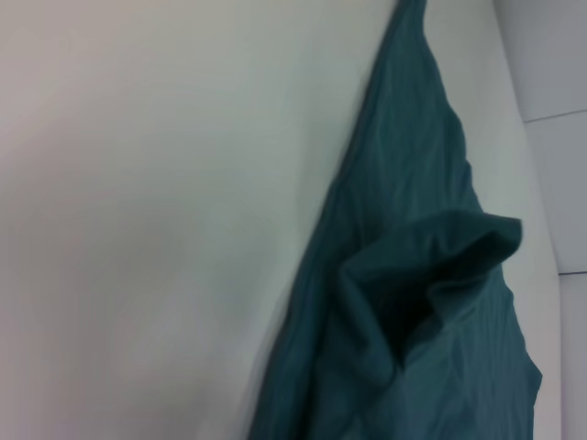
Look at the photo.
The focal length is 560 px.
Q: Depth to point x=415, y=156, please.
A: Approx. 0.401 m.
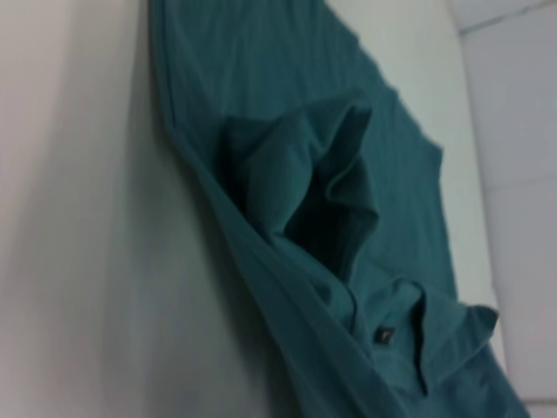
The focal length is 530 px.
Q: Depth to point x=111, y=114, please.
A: Approx. 0.227 m.
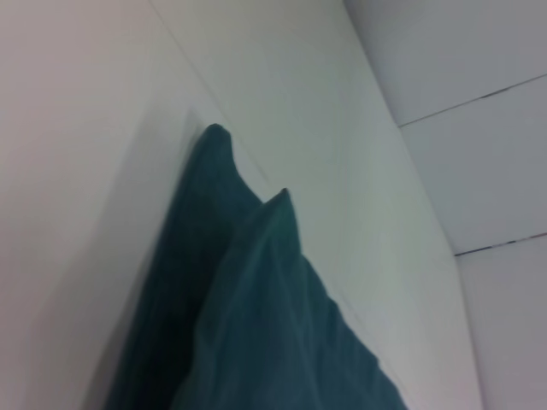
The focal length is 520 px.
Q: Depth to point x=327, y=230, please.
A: Approx. 0.454 m.
